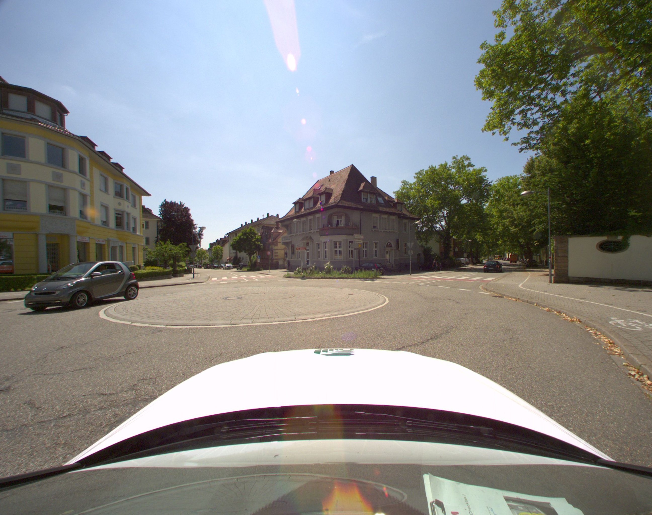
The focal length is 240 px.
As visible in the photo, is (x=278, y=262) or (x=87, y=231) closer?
(x=87, y=231)

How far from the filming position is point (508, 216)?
23.5 meters

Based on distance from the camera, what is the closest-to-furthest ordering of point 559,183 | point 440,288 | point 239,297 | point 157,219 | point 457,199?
1. point 239,297
2. point 440,288
3. point 559,183
4. point 457,199
5. point 157,219

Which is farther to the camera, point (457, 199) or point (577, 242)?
point (457, 199)

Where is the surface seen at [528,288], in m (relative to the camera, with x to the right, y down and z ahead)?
(9.66, 1.57, 11.90)

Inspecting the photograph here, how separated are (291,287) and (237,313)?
8.38m

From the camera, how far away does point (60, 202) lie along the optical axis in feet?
59.8

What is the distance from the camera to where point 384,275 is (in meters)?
25.7

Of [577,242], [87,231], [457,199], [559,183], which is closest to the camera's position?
[577,242]

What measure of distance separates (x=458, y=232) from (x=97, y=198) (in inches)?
1846

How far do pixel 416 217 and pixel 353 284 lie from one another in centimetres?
2858

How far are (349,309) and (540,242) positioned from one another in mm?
27556

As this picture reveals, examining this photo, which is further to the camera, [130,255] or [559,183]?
[130,255]

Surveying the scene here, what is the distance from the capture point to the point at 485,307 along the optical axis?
771 centimetres

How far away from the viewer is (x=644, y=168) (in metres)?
12.0

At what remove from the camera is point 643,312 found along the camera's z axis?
21.6 ft

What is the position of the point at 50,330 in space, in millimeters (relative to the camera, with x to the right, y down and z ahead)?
(-6089, 1602, 5306)

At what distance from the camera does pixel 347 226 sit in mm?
30385

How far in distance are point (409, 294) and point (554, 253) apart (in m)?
10.6

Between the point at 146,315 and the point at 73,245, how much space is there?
19.5 m

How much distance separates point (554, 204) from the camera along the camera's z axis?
15334 mm

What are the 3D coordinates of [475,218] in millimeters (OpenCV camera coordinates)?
(23855, -6127, 40154)

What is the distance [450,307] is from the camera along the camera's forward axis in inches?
307
